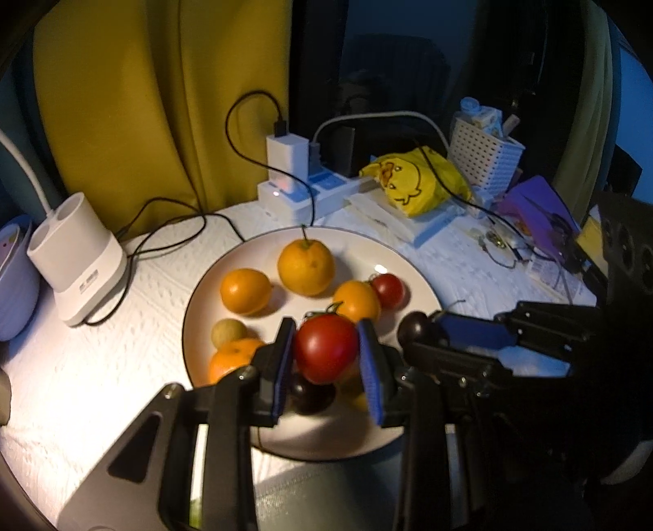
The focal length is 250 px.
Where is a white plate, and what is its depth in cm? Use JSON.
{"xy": [341, 432], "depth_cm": 12.2}
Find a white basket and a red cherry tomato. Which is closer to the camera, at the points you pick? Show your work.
White basket: at (488, 161), depth ≈ 28.5 cm
Red cherry tomato: at (325, 347), depth ≈ 10.2 cm
Depths: 10.2 < 28.5
Answer: red cherry tomato
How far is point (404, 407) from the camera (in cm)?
6.7
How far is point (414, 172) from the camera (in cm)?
24.1
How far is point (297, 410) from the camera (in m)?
0.12
